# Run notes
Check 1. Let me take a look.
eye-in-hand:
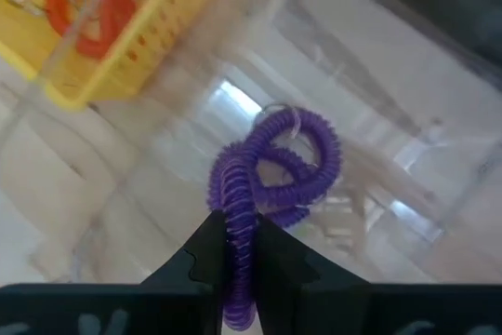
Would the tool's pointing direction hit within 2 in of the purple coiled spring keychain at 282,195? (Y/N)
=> Y.
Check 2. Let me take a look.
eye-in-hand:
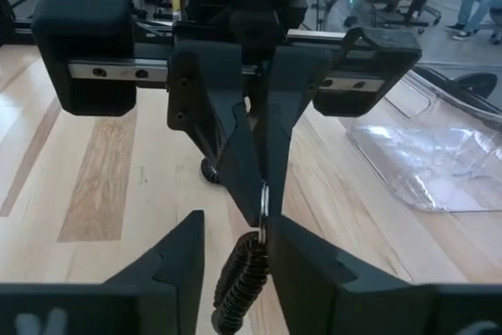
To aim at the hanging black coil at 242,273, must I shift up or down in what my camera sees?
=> Down.
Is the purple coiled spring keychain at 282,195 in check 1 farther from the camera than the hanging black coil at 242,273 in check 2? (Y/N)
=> Y.
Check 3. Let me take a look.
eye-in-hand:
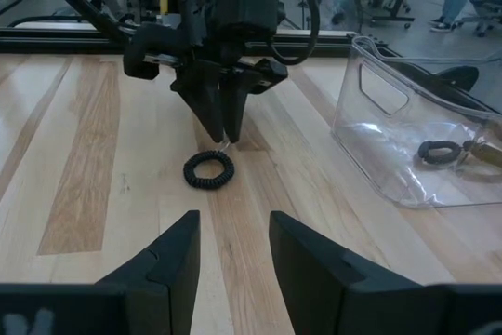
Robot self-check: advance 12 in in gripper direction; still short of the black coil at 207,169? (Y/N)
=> N.
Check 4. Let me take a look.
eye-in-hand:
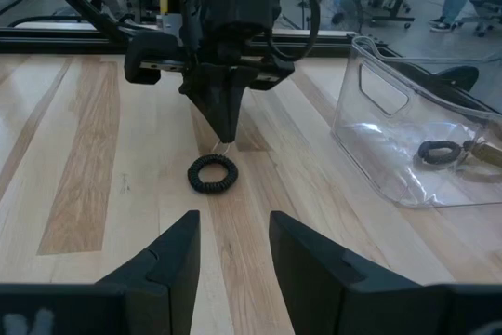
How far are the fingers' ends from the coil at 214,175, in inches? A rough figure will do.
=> Approx. 7 in.
